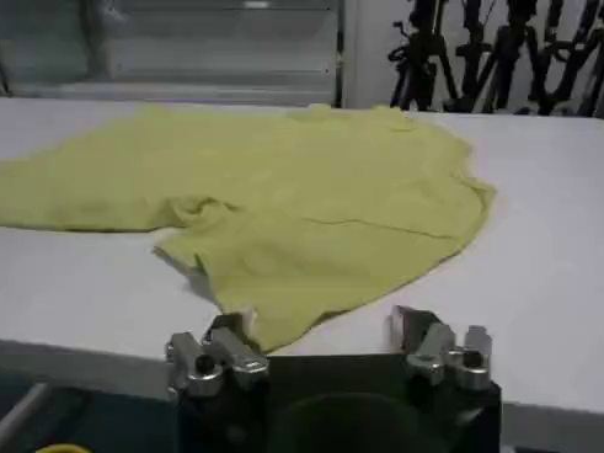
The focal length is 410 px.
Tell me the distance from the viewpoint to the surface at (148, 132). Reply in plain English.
The surface at (148, 132) sits 566 mm from the camera.

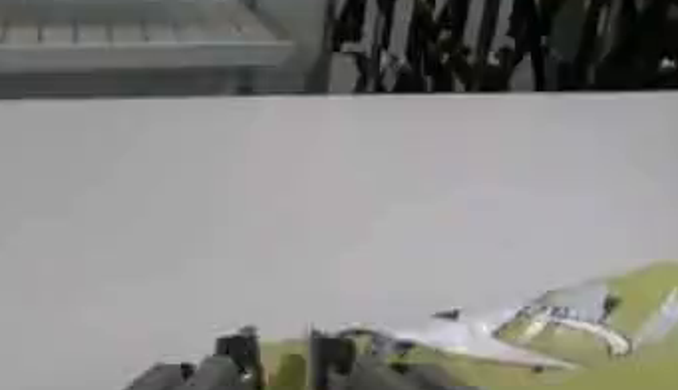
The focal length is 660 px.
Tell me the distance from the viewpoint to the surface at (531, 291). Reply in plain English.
The surface at (531, 291) sits 385 mm from the camera.

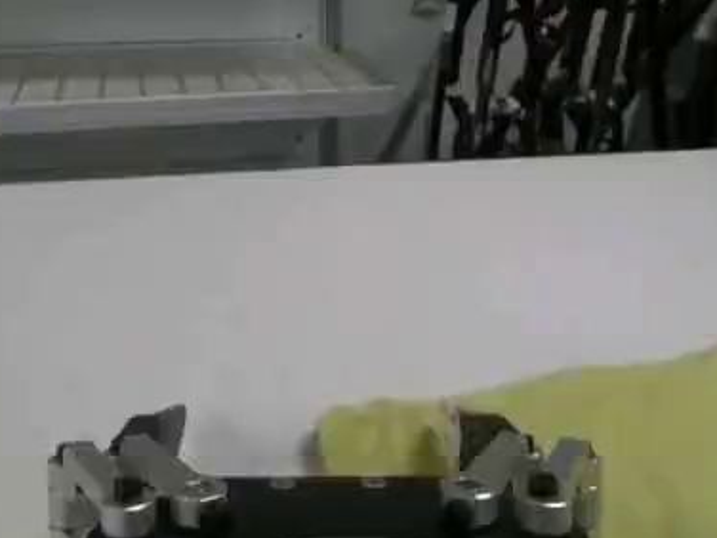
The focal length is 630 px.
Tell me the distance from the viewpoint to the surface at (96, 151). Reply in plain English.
The surface at (96, 151) sits 1141 mm from the camera.

